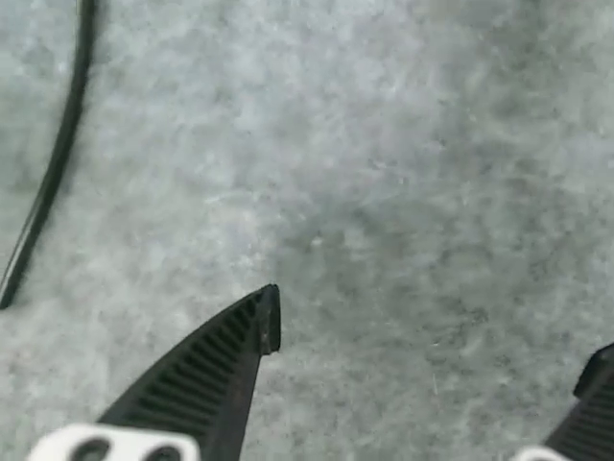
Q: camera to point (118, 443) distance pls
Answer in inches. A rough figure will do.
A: Somewhere near 3 inches.
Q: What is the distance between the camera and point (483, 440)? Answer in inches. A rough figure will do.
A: 5 inches.
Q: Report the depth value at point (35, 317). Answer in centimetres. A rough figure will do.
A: Somewhere near 13 centimetres.
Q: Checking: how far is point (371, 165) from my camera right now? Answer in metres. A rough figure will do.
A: Roughly 0.13 metres.
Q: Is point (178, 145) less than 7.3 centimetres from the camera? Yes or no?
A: No
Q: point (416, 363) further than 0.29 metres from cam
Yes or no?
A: No
